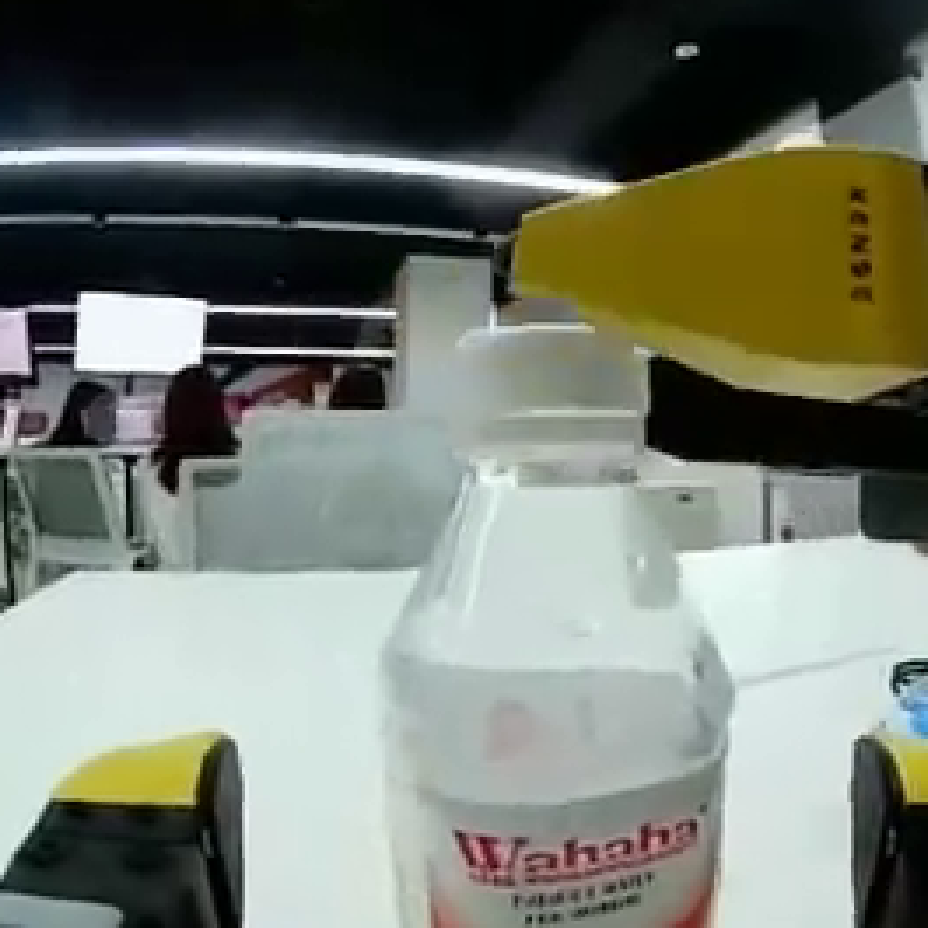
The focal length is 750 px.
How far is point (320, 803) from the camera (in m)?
0.292
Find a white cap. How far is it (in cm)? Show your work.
Position in the image: (551, 386)
Edge pixels: (467, 383), (646, 383)
Apparent size = 646 - 467 = 179 px
Actual size ~ 2.7 cm
Distance = focal length * actual size / apparent size = 750 * 2.7 / 179 = 11.3 cm
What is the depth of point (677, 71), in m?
3.986
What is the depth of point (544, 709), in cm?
9.4
